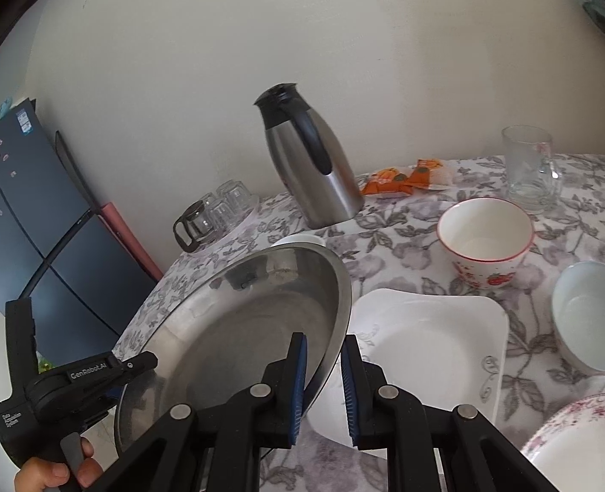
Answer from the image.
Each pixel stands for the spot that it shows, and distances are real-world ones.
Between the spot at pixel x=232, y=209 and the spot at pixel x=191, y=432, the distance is 0.673m.
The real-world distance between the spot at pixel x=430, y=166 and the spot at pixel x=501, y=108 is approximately 0.246m.
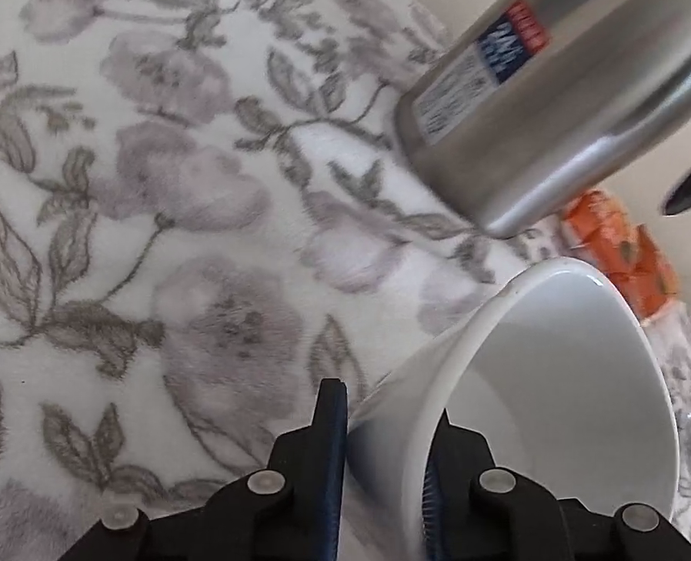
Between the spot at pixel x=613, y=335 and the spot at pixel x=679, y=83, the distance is 0.148m.
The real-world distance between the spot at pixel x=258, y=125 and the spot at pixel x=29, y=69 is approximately 0.124m.
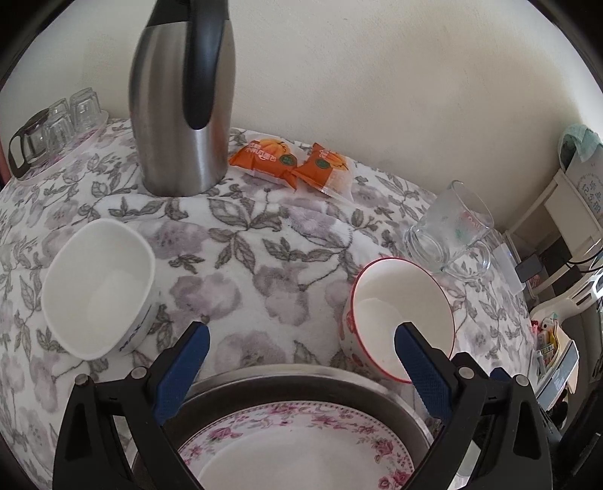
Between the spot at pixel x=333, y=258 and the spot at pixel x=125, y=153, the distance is 0.374m.
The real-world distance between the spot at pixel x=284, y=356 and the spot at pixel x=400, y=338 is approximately 0.119m.
